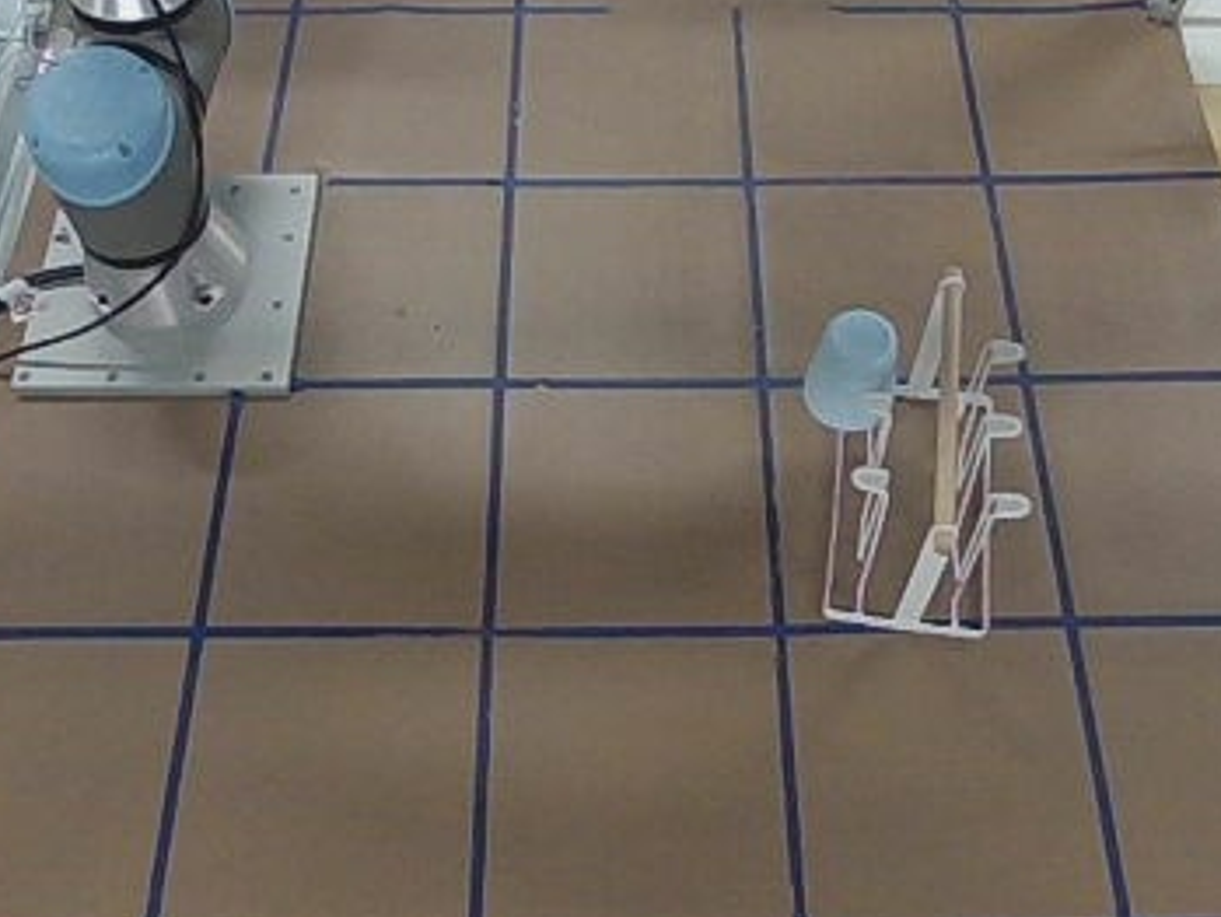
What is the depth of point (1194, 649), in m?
1.049
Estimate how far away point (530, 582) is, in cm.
108.5
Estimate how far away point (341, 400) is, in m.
1.177
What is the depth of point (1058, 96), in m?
1.353
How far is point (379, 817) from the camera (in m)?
0.988
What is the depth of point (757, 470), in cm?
113.5
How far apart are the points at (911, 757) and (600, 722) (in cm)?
24.5
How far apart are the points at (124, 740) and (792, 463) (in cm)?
59.7
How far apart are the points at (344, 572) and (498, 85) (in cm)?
56.8
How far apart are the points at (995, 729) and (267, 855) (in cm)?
57.1
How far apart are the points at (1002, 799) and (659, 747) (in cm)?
26.6
